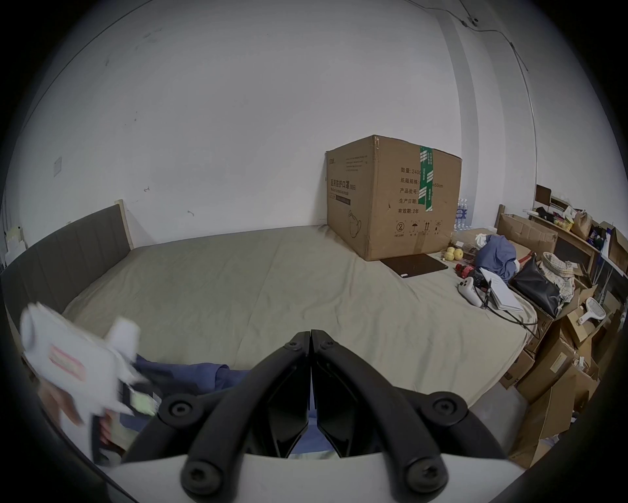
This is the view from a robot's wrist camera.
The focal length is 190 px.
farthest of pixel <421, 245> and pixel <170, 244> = pixel <170, 244>
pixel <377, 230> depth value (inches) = 28.1
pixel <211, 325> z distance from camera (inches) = 16.3
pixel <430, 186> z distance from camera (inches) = 26.9
